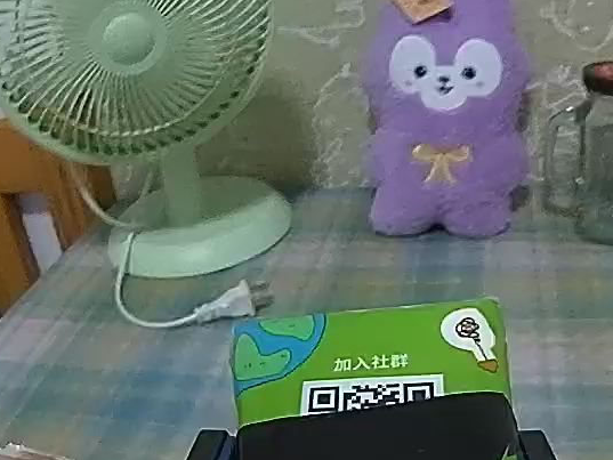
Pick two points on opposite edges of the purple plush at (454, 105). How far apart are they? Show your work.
Real size ≈ 12.5 cm
Endpoints: (371, 105), (519, 105)
Size in pixels = 519 - 371 = 148 px
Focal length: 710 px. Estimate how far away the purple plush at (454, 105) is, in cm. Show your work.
Depth = focal length × real size / size in pixels = 710 × 12.5 / 148 = 60.0 cm
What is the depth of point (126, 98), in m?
0.464
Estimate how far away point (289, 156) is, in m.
0.704
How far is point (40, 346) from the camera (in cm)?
50.3
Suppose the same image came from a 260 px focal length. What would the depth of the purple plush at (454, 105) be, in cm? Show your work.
Depth = focal length × real size / size in pixels = 260 × 12.5 / 148 = 22.0 cm
